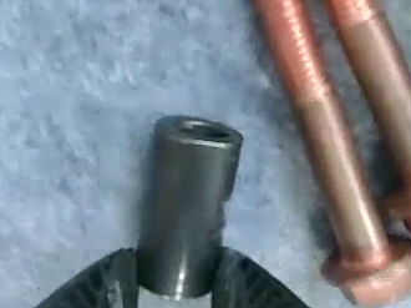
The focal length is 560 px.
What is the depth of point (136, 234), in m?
0.127
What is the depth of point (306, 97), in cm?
11.0
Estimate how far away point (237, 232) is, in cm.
12.6
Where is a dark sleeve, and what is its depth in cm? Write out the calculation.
Position in the image: (189, 189)
Edges: (169, 296), (200, 118)
Size in the image = √((200 − 169)² + (296 − 118)²) = 181 px
Real size ≈ 3.7 cm
Distance from the camera = focal length × real size ÷ size in the image = 560 × 3.7 ÷ 181 = 11.4 cm
